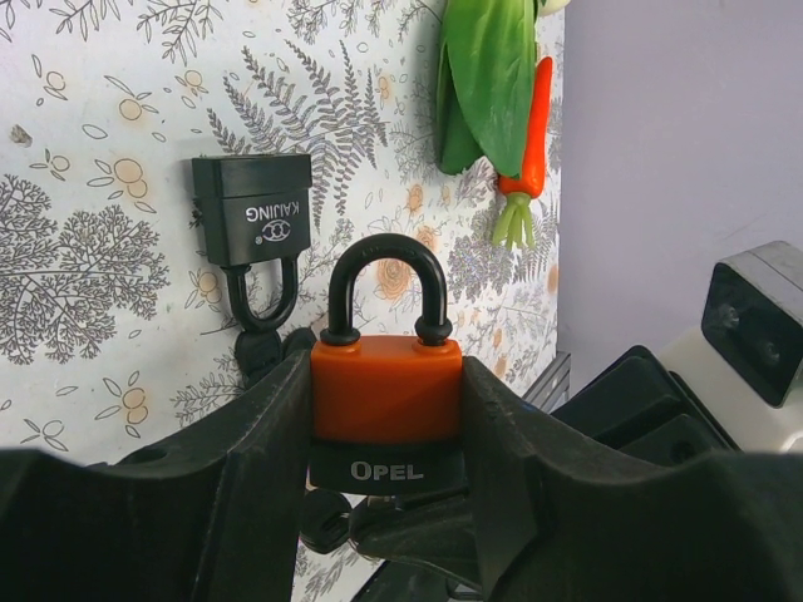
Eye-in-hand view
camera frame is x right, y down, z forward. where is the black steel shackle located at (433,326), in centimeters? (1.1, 0.6, 13.1)
